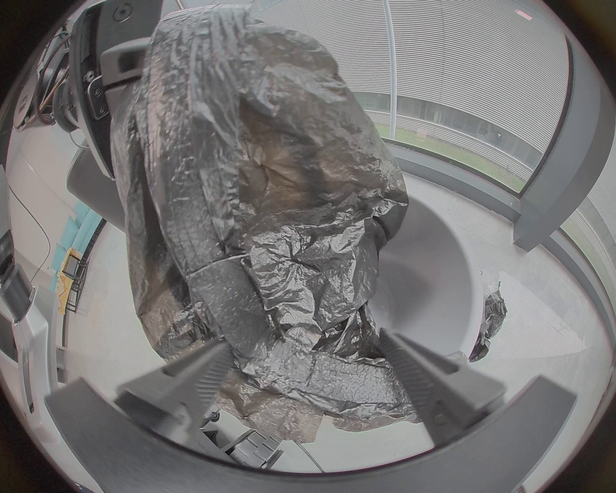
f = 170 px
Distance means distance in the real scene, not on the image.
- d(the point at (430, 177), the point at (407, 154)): 10.7 centimetres
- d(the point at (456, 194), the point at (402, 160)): 20.2 centimetres
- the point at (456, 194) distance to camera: 39.0 centimetres
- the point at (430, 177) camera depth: 42.7 centimetres
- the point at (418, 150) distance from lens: 44.9 centimetres
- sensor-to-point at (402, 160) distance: 45.8 centimetres
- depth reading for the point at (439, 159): 41.3 centimetres
